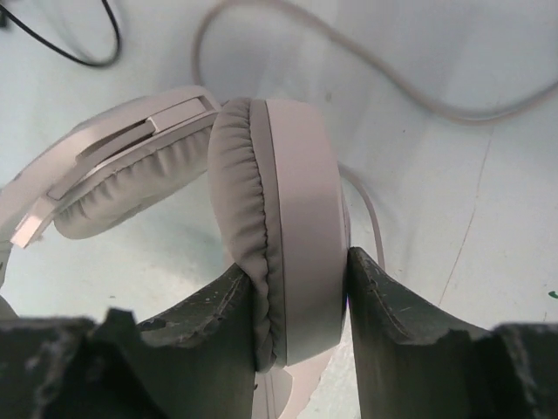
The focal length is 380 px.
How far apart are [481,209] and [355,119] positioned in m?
0.10

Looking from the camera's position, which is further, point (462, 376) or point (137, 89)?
point (137, 89)

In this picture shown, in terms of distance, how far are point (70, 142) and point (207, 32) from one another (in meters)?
0.15

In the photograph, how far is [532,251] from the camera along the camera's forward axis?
9.32 inches

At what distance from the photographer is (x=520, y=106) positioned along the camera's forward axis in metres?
0.23

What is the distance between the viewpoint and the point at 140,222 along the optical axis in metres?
0.31

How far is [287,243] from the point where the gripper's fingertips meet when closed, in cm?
3.7

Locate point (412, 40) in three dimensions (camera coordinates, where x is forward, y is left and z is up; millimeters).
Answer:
(239, -88, 111)

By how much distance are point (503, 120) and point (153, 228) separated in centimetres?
26.7

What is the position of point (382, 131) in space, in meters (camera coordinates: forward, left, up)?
(0.252, -0.071, 0.053)

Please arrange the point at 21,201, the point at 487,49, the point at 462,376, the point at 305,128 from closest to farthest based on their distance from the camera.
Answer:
the point at 462,376, the point at 305,128, the point at 21,201, the point at 487,49

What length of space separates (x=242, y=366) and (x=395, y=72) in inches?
8.52

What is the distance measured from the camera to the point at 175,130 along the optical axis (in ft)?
0.61

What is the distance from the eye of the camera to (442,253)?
25.2cm

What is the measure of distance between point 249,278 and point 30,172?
125 mm

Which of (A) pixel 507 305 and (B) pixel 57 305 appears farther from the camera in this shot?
(B) pixel 57 305

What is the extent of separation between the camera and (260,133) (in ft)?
0.42

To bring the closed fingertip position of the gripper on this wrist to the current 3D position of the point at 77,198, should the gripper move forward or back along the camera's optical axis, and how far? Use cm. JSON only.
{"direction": "forward", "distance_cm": 3.2}

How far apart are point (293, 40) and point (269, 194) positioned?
18.3cm

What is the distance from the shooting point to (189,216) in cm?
30.0

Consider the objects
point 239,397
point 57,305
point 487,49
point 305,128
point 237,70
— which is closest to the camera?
point 239,397

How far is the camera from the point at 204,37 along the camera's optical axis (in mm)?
276

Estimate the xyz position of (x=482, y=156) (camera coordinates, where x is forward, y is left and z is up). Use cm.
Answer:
(23.7, -13.4, 3.5)

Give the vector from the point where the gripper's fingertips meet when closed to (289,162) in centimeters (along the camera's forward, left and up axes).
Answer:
(-2.8, 0.7, 3.3)

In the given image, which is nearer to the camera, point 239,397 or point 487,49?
point 239,397

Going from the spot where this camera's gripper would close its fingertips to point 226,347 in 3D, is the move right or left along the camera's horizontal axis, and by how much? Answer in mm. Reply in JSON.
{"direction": "left", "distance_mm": 21}

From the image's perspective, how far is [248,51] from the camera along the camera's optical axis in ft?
0.88
